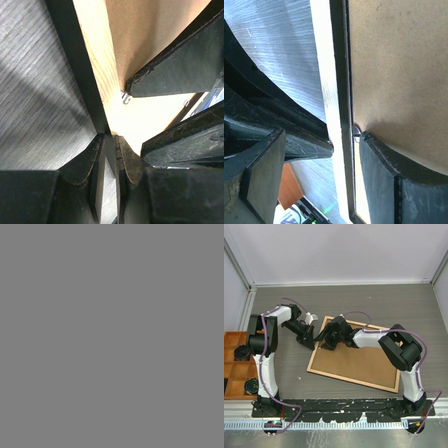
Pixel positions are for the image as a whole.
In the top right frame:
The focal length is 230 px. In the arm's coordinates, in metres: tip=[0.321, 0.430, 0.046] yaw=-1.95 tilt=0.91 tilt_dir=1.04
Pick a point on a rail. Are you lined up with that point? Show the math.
Rail: at (337, 57)
Going straight down, the gripper lands at: (346, 120)
Error right in the image ~ -0.003 m
Error up in the image ~ 0.051 m
Image right, in the arm's axes = (cos(yaw), sin(yaw)) = (cos(-1.95), sin(-1.95)) = (-0.370, -0.929)
Image up, in the arm's axes = (-sin(yaw), cos(yaw)) = (0.929, -0.370)
Move = error right * image right + error up * image up = -0.003 * (-0.370, -0.929) + 0.051 * (0.929, -0.370) = (0.048, -0.016) m
Goal = tip + move = (0.321, 0.430) + (0.048, -0.016) = (0.369, 0.414) m
Distance to move = sqrt(0.048**2 + (-0.016)**2) = 0.051 m
Lined up (within 0.02 m)? 0.051 >= 0.02, so no
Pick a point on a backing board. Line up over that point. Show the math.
Backing board: at (447, 57)
Going straight down, the gripper lands at: (346, 120)
Error right in the image ~ 0.047 m
Error up in the image ~ 0.073 m
Image right, in the arm's axes = (cos(yaw), sin(yaw)) = (cos(-1.95), sin(-1.95)) = (-0.370, -0.929)
Image up, in the arm's axes = (-sin(yaw), cos(yaw)) = (0.929, -0.370)
Move = error right * image right + error up * image up = 0.047 * (-0.370, -0.929) + 0.073 * (0.929, -0.370) = (0.050, -0.071) m
Goal = tip + move = (0.321, 0.430) + (0.050, -0.071) = (0.371, 0.359) m
Distance to move = sqrt(0.050**2 + (-0.071)**2) = 0.087 m
Lined up already (within 0.02 m)? 0.087 >= 0.02, so no
